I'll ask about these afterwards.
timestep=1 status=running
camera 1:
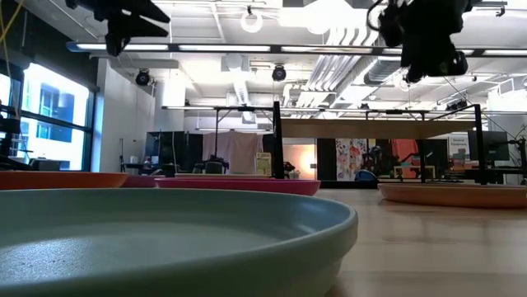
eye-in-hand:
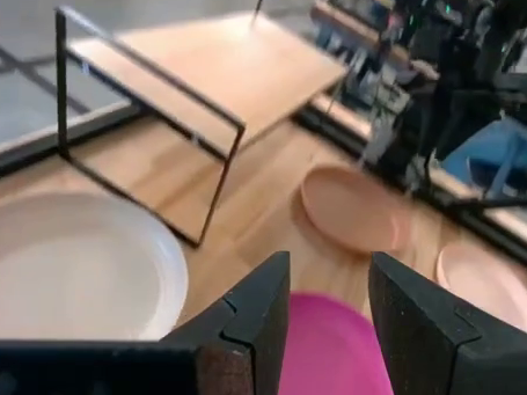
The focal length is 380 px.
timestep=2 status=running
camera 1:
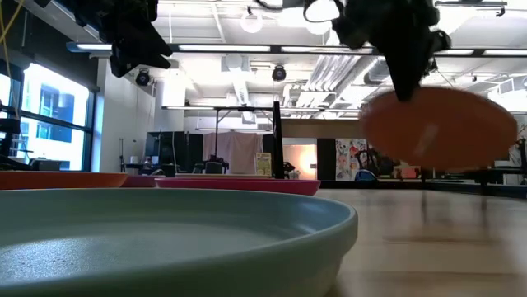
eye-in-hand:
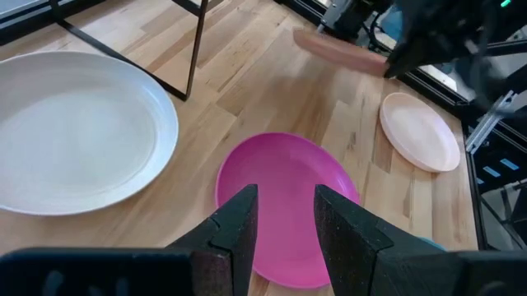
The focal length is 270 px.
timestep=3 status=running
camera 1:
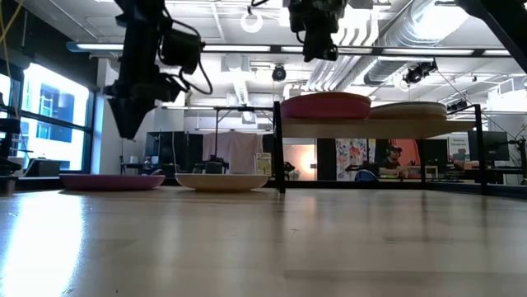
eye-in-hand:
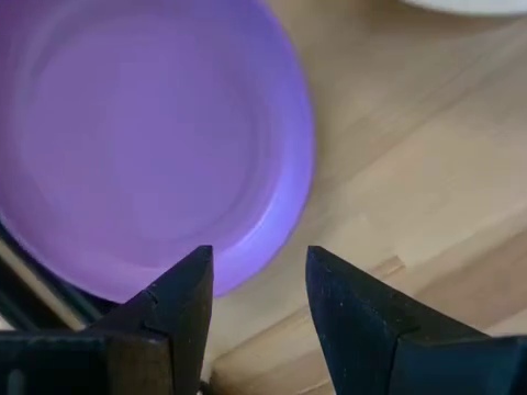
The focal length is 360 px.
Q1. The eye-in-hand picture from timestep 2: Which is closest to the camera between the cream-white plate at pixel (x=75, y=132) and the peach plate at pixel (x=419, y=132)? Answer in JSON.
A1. {"answer": "cream-white plate"}

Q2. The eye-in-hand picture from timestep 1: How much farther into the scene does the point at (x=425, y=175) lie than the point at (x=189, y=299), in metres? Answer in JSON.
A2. {"answer_m": 0.304}

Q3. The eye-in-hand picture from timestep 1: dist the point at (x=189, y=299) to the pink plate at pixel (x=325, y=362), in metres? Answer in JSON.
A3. {"answer_m": 0.158}

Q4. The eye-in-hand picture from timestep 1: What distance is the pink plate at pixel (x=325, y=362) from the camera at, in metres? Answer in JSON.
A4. {"answer_m": 0.389}

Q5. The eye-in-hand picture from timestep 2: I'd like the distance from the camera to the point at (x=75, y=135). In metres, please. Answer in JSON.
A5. {"answer_m": 0.289}

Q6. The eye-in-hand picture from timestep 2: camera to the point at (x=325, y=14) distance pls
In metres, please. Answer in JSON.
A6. {"answer_m": 0.618}

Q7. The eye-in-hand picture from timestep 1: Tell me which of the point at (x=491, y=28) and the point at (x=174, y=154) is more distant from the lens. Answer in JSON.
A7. {"answer": "point at (x=174, y=154)"}

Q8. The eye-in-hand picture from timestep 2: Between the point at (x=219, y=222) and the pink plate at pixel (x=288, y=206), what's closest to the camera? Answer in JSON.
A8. {"answer": "point at (x=219, y=222)"}

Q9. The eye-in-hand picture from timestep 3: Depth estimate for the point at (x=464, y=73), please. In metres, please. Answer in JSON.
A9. {"answer_m": 0.176}

